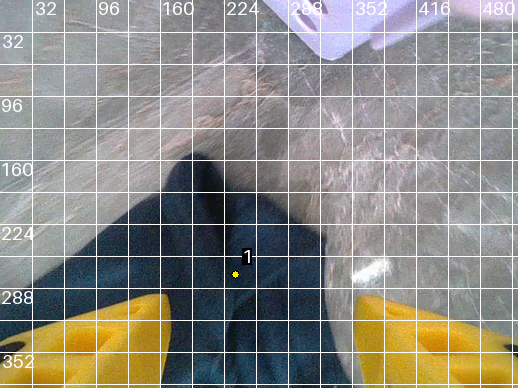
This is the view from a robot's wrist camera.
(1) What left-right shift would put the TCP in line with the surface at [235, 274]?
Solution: Left: 1cm
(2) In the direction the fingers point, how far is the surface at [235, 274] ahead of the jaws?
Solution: 3cm
